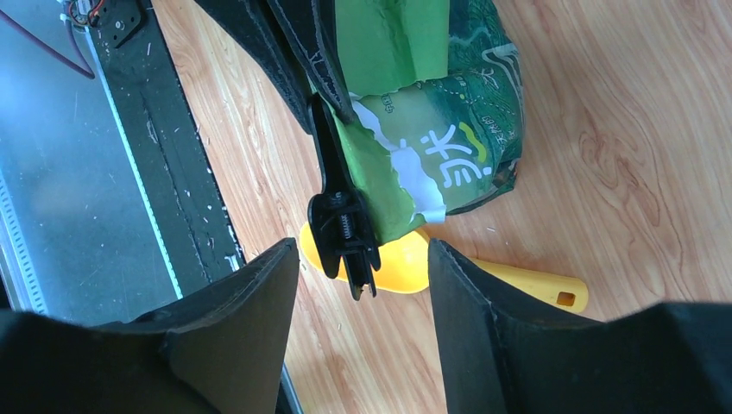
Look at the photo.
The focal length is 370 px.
Input: Compare the surface at <516, 128> with the surface at <324, 358>: which one is closer to the camera? Return JSON.
Output: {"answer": "surface at <516, 128>"}
Input: How far into the scene is the surface at <71, 78>, counting from the camera in centimetres? A rough figure will do. Return JSON.
Output: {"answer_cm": 54}
Input: Let me know the depth of the surface at <305, 388>. Answer in centimetres. A rough figure will do. Return JSON.
Output: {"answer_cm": 42}
Input: Which has the larger distance to the camera, the surface at <353, 139> or the surface at <83, 90>? Return JSON.
Output: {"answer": "surface at <83, 90>"}
